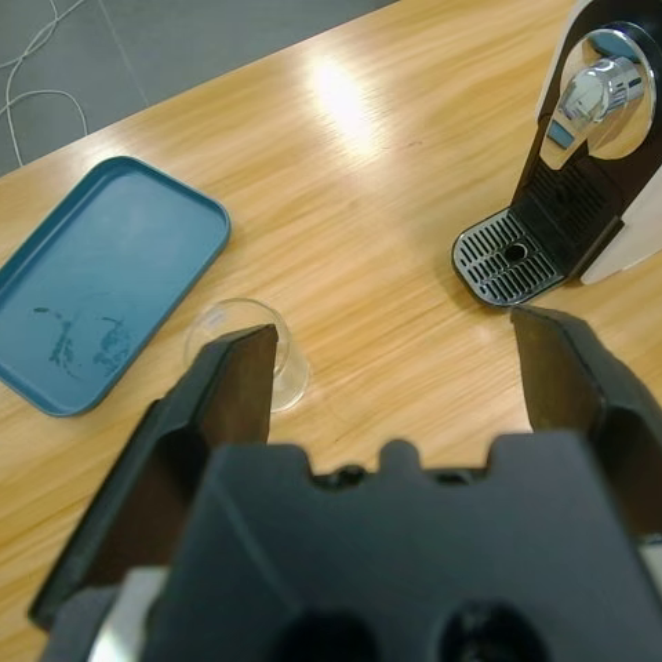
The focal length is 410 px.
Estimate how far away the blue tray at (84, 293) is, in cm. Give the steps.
Physical size ~ 24.2 cm
Edge pixels: (9, 385), (173, 179)
Apparent size = sqrt((173 - 9)**2 + (385 - 179)**2) = 263 px
Depth = focal length * physical size / apparent size = 410 * 24.2 / 263 = 37.7 cm
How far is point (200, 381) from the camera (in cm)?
8.7
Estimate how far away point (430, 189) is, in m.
0.407
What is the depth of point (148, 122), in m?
0.442
